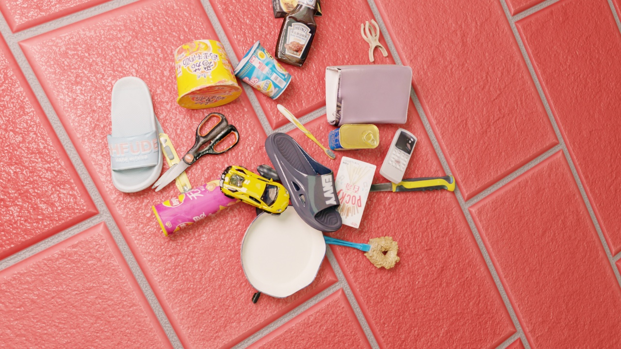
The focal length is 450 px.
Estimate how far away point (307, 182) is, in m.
0.954
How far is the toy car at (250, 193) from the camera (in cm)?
94.1
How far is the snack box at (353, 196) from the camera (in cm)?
106.3
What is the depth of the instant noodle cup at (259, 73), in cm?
101.3
